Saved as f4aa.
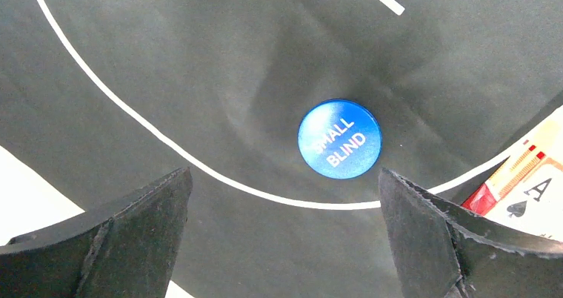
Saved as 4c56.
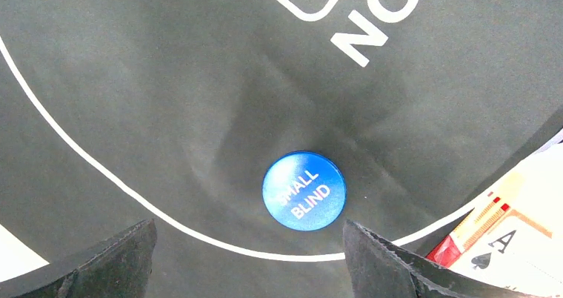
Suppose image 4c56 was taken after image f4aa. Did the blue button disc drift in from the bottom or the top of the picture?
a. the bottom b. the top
b.
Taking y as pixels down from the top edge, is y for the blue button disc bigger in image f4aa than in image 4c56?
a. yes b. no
b.
